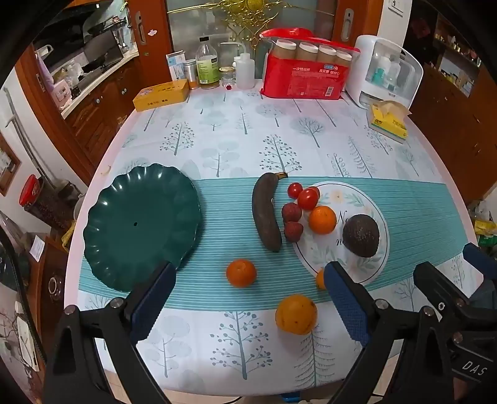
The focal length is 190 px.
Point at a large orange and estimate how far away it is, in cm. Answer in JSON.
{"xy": [321, 218], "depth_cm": 27.2}
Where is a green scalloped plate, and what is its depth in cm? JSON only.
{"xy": [143, 220], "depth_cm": 29.6}
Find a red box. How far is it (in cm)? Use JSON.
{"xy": [287, 77], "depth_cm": 43.8}
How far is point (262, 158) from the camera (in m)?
0.376
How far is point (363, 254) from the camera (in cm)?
24.7
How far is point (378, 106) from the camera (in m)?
0.418
